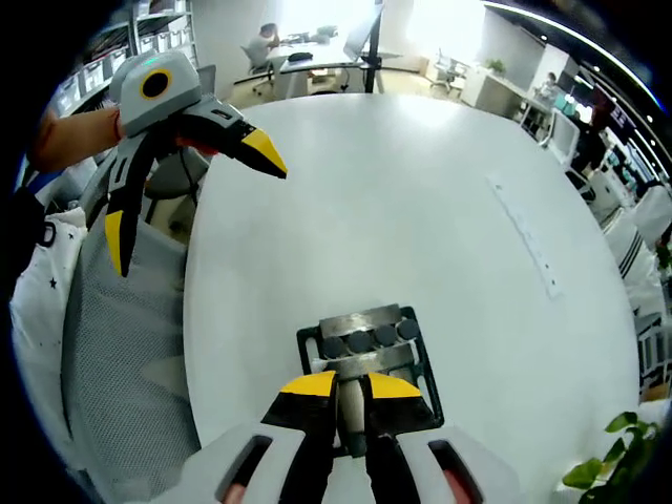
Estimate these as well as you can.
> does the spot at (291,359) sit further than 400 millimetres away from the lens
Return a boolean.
false
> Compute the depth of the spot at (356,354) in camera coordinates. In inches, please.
7.4 inches
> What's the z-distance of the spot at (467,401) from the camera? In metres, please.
0.203 metres
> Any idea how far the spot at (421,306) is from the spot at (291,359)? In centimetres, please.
16.4 centimetres
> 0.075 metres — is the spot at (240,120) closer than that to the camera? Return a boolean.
false
